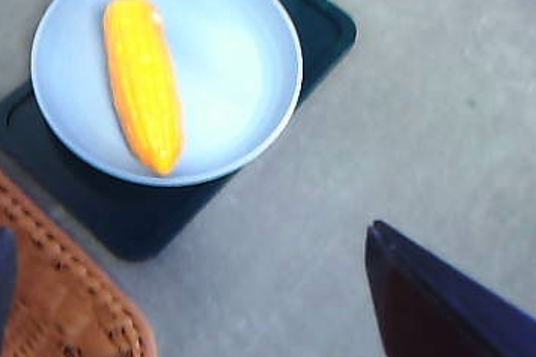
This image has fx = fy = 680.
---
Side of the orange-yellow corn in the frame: left.
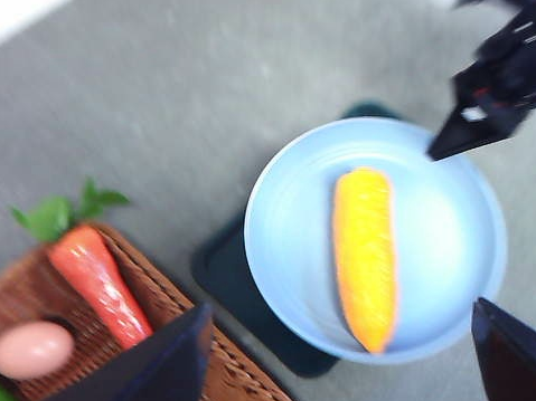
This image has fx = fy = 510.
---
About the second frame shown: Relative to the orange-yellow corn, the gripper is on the left.
